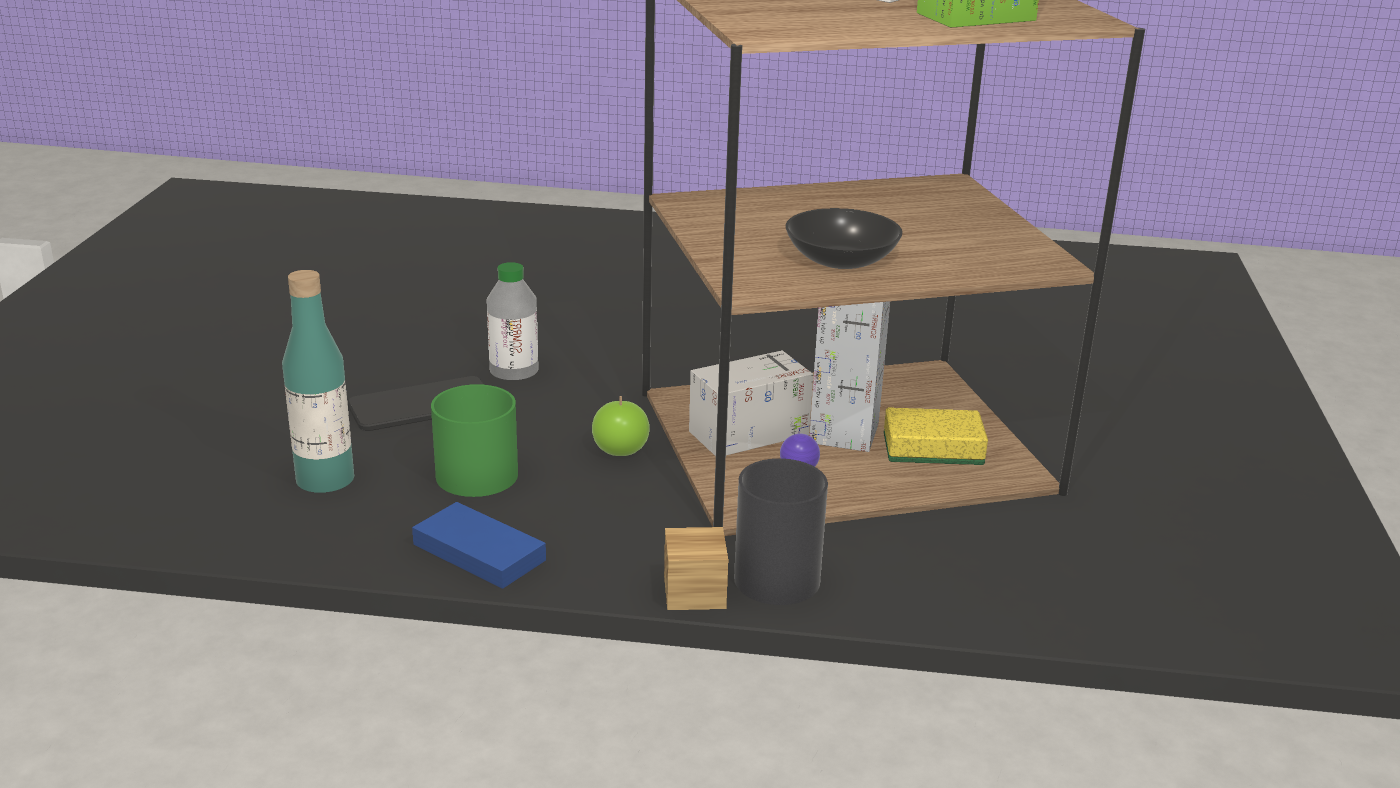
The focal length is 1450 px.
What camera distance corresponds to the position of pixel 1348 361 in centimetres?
388.0

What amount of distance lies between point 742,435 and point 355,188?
356.9cm

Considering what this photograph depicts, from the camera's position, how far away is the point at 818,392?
158.3 centimetres

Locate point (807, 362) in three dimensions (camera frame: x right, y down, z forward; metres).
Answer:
(0.134, -0.039, 1.812)

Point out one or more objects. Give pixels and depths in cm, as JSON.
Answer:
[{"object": "ball", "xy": [800, 449], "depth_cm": 153.0}, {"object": "box", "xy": [849, 374], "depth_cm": 156.4}]

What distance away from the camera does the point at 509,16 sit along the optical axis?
4683mm

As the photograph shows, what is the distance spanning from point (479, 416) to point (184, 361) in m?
0.446

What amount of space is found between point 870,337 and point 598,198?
3396 mm

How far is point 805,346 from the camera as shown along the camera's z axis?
1853 millimetres

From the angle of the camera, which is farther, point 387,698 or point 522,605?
point 387,698

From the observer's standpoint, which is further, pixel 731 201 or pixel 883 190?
pixel 883 190

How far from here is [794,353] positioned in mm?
1834

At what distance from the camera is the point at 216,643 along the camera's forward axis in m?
2.679

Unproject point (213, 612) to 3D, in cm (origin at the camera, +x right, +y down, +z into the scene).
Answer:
(-92.5, 41.5, 276.3)

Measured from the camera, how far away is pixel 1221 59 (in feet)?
14.379

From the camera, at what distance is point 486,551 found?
138.3cm

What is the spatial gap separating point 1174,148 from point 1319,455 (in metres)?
3.107

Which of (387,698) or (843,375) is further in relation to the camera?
(387,698)
